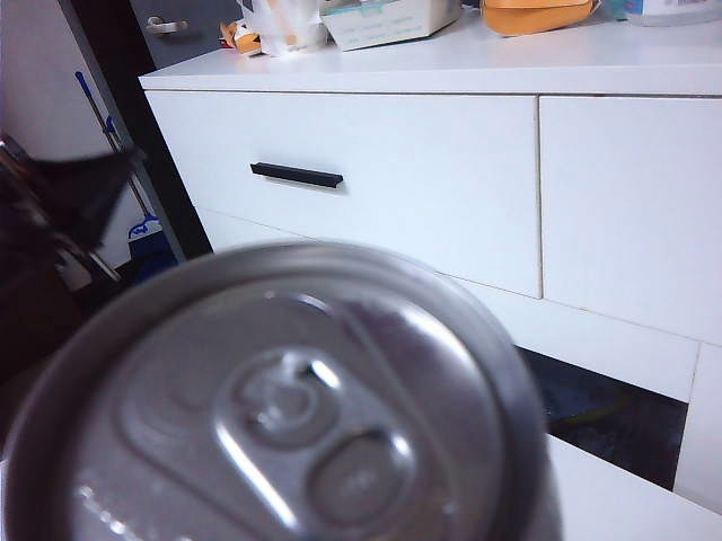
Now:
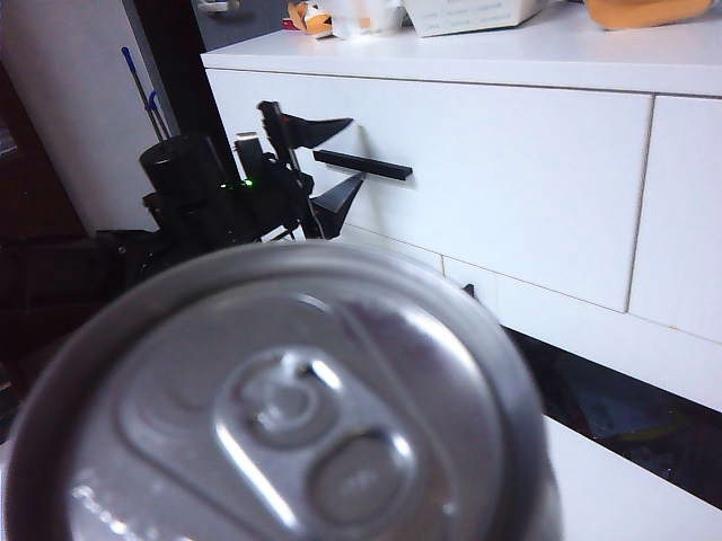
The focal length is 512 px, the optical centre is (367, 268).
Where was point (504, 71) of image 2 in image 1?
[410, 81]
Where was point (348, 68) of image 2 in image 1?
[274, 83]
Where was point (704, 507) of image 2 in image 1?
[626, 477]
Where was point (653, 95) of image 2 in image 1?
[538, 95]
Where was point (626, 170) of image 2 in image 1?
[524, 166]
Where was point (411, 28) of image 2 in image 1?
[333, 43]
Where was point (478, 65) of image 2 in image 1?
[388, 76]
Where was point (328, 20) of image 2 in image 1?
[257, 39]
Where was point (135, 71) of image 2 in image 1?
[91, 96]
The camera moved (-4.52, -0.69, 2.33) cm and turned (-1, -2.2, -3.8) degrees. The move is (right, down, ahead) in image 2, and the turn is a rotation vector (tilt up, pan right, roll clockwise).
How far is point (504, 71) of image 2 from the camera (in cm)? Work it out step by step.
Same point in image 1: (410, 81)
Lens distortion: small
Corrected for the turn = (410, 81) rotated by (1, 2.2, 3.8) degrees = (443, 74)
Parallax in x = 443 - 504 = -61 px
Pixels from centre = 443 - 367 = 76 px
Depth = (focal length * move right - pixels from centre * move ahead) / parallax = (512 * (-4.52) - 76 * 2.33) / (-61) = (-2314.24 - 177.08) / (-61) = -2491.32 / (-61) = 40.8 cm
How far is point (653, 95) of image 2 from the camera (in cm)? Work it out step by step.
Same point in image 1: (538, 95)
Lens distortion: small
Corrected for the turn = (538, 95) rotated by (1, 2.2, 3.8) degrees = (573, 95)
Parallax in x = 573 - 653 = -80 px
Pixels from centre = 573 - 367 = 206 px
Depth = (focal length * move right - pixels from centre * move ahead) / parallax = (512 * (-4.52) - 206 * 2.33) / (-80) = (-2314.24 - 479.98) / (-80) = -2794.22 / (-80) = 34.9 cm
